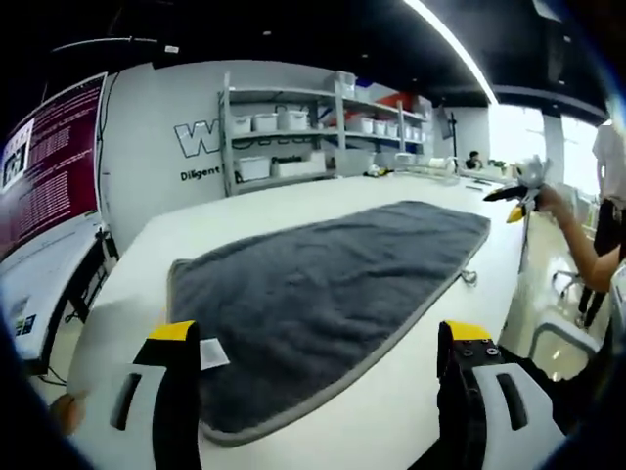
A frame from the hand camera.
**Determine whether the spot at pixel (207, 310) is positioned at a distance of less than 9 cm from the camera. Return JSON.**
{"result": false}

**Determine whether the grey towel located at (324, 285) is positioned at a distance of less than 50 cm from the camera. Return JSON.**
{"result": true}

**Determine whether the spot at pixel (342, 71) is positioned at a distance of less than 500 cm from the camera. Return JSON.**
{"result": true}

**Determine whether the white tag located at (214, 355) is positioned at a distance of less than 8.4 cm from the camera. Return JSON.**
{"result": false}

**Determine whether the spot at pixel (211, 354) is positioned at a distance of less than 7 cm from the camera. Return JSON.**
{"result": false}

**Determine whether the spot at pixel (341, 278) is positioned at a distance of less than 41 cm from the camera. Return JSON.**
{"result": true}

